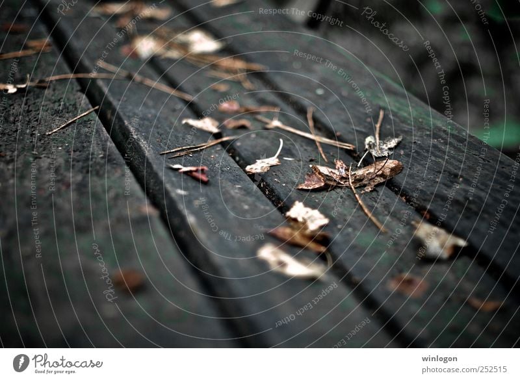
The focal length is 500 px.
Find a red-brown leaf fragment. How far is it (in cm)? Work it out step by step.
Position in the image: (128, 280)
Edge pixels: (112, 279), (143, 281)
Apparent size = √((143 - 112)² + (281 - 279)²) = 31 px
Physical size ≈ 1.5 cm
Depth = focal length × physical size / apparent size = 500 × 1.5 / 31 = 24.2 cm
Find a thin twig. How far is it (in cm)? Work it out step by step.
Position in the image: (303, 134)
Edge pixels: (255, 117), (353, 148)
Apparent size = √((353 - 255)² + (148 - 117)²) = 103 px
Physical size ≈ 7.4 cm
Depth = focal length × physical size / apparent size = 500 × 7.4 / 103 = 35.9 cm
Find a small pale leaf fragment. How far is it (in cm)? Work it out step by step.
Position in the image: (289, 263)
Edge pixels: (258, 251), (321, 275)
Apparent size = √((321 - 258)² + (275 - 251)²) = 67 px
Physical size ≈ 3.4 cm
Depth = focal length × physical size / apparent size = 500 × 3.4 / 67 = 25.4 cm
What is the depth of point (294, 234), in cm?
27.0
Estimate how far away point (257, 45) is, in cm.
47.5
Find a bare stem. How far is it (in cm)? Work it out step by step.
Position in the image: (364, 206)
Edge pixels: (348, 167), (383, 232)
Apparent size = √((383 - 348)² + (232 - 167)²) = 74 px
Physical size ≈ 4.2 cm
Depth = focal length × physical size / apparent size = 500 × 4.2 / 74 = 28.4 cm
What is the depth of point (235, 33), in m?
0.490
